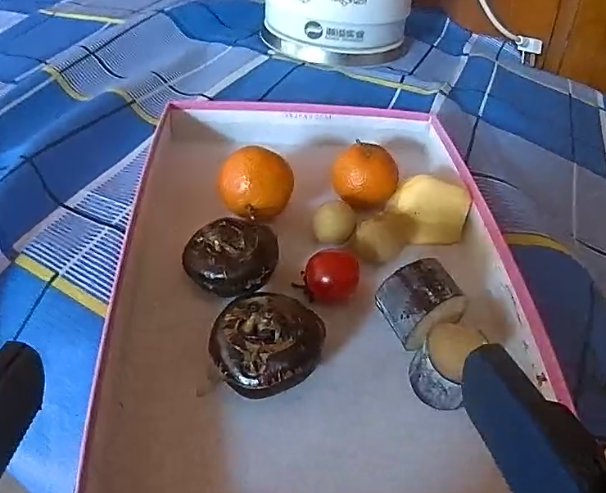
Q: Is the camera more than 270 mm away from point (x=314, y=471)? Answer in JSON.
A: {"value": false}
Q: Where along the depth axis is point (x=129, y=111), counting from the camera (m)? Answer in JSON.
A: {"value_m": 0.353}
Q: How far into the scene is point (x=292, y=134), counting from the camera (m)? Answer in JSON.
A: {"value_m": 0.344}
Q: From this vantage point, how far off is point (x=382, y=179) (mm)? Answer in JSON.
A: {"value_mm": 286}
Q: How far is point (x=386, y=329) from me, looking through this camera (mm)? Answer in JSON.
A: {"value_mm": 242}
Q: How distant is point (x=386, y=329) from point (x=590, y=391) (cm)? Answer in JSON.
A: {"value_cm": 11.6}
